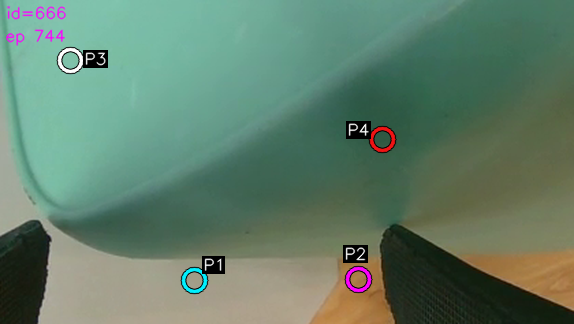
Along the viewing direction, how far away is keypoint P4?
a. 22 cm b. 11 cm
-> b
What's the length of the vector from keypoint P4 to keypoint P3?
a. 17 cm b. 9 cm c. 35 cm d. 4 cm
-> b
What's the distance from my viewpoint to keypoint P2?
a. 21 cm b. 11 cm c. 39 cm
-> c
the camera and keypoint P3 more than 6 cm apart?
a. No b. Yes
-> b
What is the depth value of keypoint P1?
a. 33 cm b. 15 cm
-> a
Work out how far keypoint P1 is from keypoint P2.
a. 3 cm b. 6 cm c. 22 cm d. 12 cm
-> d
